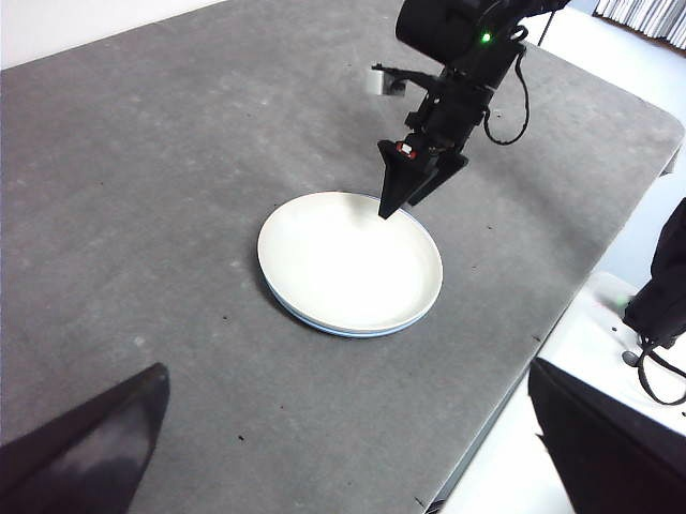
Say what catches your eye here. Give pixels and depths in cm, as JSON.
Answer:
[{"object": "cream-white plate", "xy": [348, 262], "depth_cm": 54.5}, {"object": "dark grey tabletop", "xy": [140, 182], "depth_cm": 58.9}, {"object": "thin blue crescent", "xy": [323, 324], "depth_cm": 48.6}]

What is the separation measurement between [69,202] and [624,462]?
0.602m

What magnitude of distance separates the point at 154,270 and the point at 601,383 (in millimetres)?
478

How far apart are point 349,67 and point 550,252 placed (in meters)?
0.453

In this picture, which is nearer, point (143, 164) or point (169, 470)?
point (169, 470)

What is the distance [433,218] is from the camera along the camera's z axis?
625mm

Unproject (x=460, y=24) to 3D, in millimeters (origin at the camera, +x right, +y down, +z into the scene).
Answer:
(95, -202, 423)

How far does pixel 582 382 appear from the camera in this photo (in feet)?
0.350

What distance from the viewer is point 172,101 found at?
696mm

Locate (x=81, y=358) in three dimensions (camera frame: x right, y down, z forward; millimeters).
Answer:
(-243, 91, 442)

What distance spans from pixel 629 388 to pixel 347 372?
0.957ft

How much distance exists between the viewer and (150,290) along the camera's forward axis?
497 millimetres

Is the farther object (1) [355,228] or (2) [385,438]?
(1) [355,228]

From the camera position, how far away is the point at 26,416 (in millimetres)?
404

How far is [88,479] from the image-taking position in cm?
9.1

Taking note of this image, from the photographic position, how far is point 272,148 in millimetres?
666

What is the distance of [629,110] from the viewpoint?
867 millimetres

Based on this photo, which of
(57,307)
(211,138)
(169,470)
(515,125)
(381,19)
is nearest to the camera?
(169,470)
